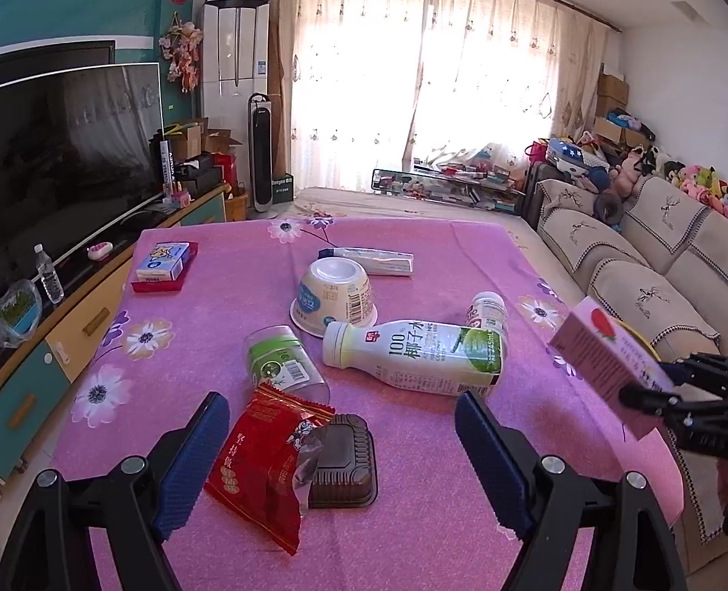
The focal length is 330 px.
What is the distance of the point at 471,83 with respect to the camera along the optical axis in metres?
2.28

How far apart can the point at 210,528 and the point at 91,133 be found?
5.713ft

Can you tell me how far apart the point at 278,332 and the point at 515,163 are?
9.731 feet

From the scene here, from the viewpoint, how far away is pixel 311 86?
238.5cm

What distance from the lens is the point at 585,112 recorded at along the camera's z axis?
2.14 m

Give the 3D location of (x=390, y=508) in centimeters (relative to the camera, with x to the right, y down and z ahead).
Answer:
(2.0, 14.2, 18.8)

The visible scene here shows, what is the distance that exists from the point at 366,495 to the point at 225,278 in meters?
0.31

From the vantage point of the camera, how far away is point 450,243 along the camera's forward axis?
51.7cm

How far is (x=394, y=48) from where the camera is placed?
2.18 meters

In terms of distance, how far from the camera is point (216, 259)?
43.2 cm

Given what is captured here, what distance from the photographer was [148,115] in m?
1.40

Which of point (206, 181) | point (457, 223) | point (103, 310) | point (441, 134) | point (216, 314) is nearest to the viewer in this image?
point (216, 314)

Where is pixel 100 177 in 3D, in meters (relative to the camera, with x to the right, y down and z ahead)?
(-1.279, -0.613, 1.175)

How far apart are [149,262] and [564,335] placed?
456mm

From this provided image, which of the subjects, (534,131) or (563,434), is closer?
(563,434)

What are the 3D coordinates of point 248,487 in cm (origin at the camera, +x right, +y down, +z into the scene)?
(-6.4, 10.8, 15.6)

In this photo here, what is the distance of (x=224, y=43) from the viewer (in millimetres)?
1727

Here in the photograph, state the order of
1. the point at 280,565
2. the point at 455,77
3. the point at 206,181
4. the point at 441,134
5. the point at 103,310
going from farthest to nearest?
the point at 441,134
the point at 455,77
the point at 206,181
the point at 103,310
the point at 280,565

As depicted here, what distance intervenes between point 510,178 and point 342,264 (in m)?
2.74

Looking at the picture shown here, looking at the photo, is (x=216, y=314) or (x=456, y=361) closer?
(x=456, y=361)

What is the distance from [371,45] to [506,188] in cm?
162.3

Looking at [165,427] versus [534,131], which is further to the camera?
[534,131]

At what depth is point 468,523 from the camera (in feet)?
0.59
